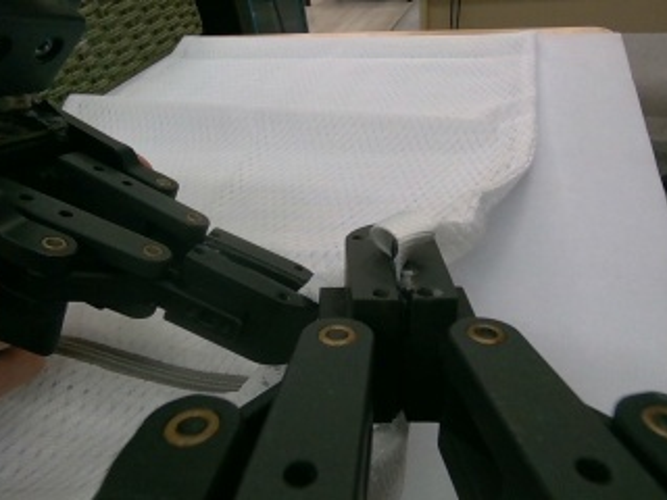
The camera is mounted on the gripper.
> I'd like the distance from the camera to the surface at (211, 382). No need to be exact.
19 centimeters or so.
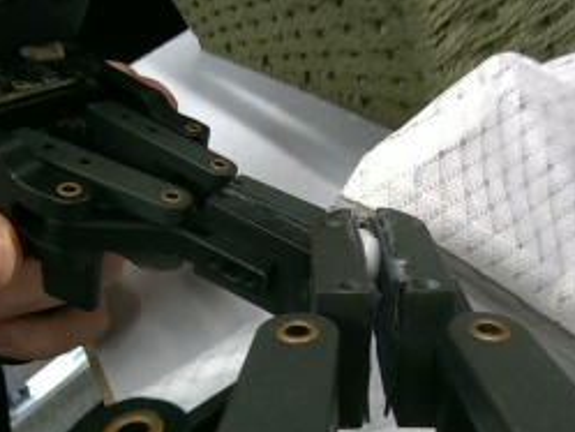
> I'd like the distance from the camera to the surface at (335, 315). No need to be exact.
8 centimeters or so.
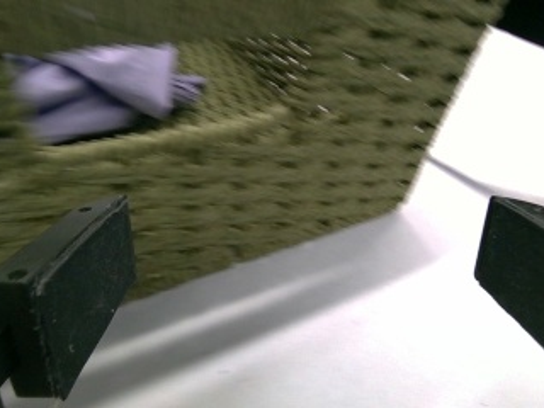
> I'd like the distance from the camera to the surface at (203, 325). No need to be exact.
15 centimeters or so.
